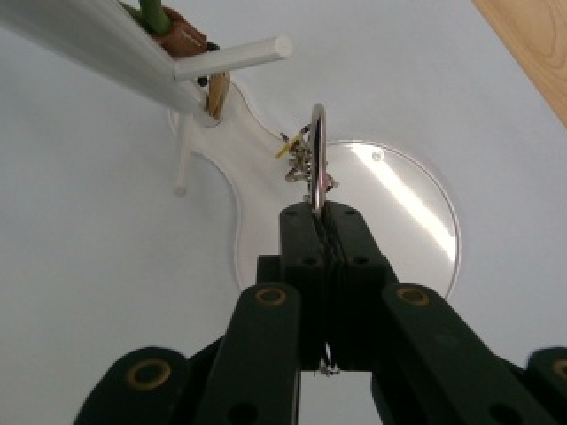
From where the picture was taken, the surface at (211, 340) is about 12.2 in away.
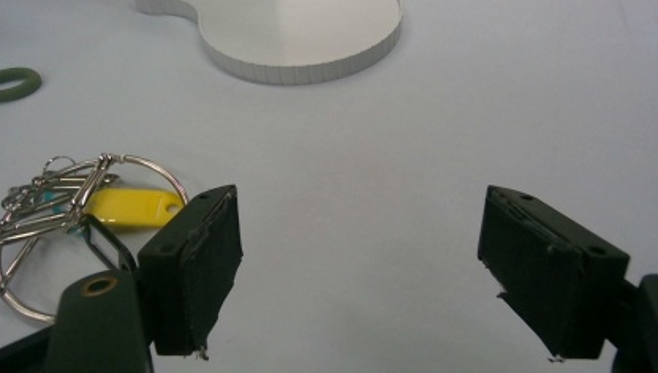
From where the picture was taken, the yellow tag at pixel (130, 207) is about 7.1 in away.
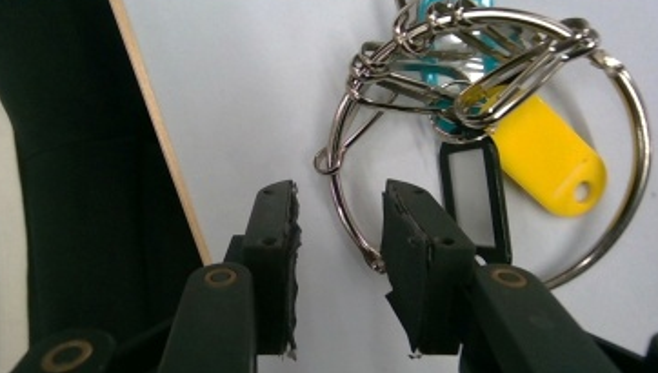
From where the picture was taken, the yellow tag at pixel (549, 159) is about 4.7 in away.
